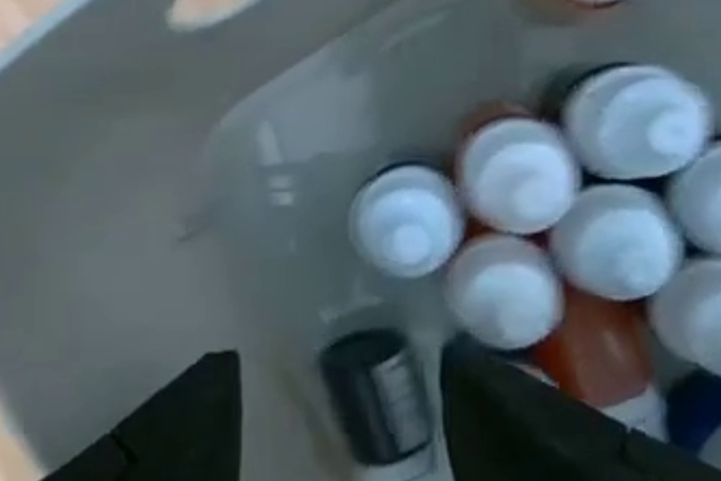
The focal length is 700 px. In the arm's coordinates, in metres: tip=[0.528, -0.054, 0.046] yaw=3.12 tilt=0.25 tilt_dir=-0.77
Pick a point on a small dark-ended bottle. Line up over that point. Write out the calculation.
Small dark-ended bottle: at (374, 395)
Where the gripper would land: (353, 304)
Gap right in the image ≈ 0.005 m
Gap up in the image ≈ -0.015 m
Image right, in the arm's axes = (cos(yaw), sin(yaw)) = (cos(3.12), sin(3.12)) = (-1.000, 0.022)
Image up, in the arm's axes = (-sin(yaw), cos(yaw)) = (-0.022, -1.000)
Move = gap right * image right + gap up * image up = 0.005 * (-1.000, 0.022) + (-0.015) * (-0.022, -1.000) = (-0.005, 0.015) m
New position = tip + move = (0.528, -0.054) + (-0.005, 0.015) = (0.523, -0.039) m
Distance to move = sqrt((-0.005)^2 + 0.015^2) = 0.016 m
Lined up before the move (within 0.02 m)? 0.016 < 0.02, so yes
